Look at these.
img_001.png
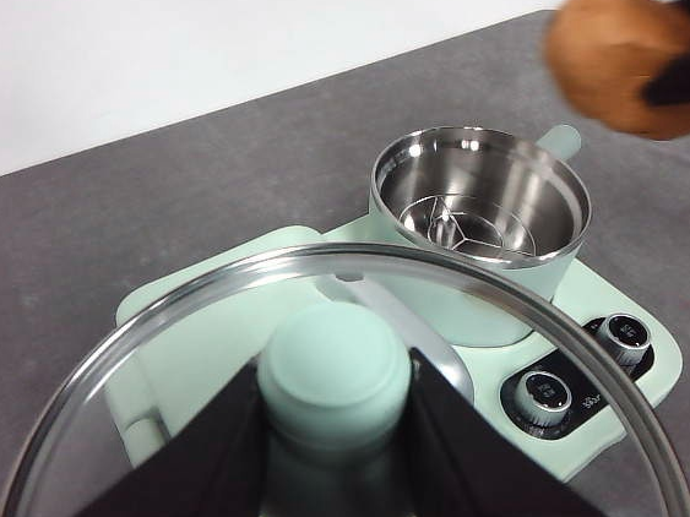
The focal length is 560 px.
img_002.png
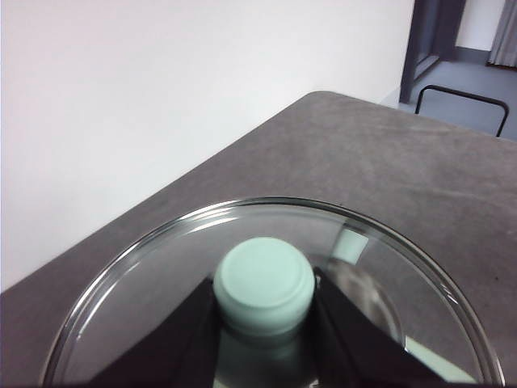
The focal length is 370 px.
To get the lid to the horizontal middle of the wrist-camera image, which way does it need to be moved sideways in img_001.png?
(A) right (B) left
(A)
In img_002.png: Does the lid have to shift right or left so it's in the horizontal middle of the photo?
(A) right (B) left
(A)
